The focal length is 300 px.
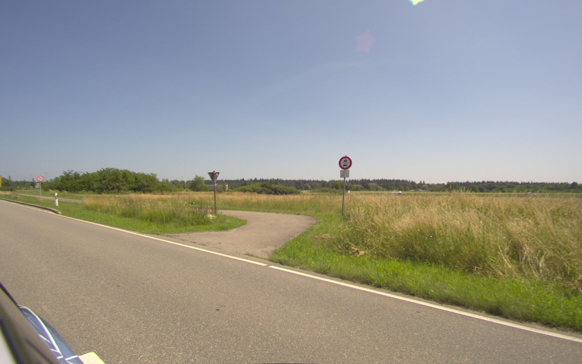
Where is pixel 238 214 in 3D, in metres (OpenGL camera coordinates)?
(-3.04, -2.06, -18.98)

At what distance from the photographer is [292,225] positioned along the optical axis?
42.8ft

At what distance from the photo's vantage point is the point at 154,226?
42.6 ft

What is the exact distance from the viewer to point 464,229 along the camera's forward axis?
631 cm

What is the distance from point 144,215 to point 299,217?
8.00 meters

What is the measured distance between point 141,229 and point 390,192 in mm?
11166

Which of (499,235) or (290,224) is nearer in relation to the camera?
(499,235)

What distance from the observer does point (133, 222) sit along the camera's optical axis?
1412 centimetres

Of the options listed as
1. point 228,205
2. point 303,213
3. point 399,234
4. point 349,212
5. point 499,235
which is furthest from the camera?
point 228,205

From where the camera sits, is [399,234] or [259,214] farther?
[259,214]

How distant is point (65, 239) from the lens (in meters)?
9.06

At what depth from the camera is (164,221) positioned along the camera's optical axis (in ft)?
43.1

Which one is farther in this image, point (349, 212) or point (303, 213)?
point (303, 213)

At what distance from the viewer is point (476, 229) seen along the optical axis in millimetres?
6250

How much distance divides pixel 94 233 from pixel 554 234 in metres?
13.0

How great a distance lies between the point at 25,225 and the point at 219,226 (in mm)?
7938

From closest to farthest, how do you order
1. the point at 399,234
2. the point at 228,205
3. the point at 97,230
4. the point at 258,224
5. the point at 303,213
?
the point at 399,234 < the point at 97,230 < the point at 258,224 < the point at 303,213 < the point at 228,205

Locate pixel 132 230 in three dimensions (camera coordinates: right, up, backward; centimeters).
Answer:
(-575, -181, -1132)

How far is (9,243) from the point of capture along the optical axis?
8101 mm

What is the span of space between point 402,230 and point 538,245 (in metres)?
2.55

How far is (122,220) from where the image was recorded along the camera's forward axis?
15174 millimetres

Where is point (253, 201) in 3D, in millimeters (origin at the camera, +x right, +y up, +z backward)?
(-2808, -1683, -25606)

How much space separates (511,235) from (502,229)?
4.23 ft
